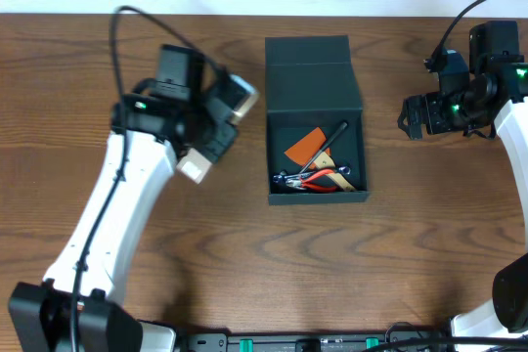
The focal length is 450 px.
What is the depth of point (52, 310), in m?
0.449
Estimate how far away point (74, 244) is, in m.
0.425
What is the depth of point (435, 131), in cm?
69.2
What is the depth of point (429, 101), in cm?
69.1
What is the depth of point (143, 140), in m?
0.487
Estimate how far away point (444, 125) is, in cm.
69.6
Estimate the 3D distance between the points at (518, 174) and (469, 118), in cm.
16.1
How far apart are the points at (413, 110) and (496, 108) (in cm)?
17.8
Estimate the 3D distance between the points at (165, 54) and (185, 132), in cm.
10.8
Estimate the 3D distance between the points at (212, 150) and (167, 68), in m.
0.160
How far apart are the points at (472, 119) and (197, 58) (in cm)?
39.7
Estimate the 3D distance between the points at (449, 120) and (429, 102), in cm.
4.1
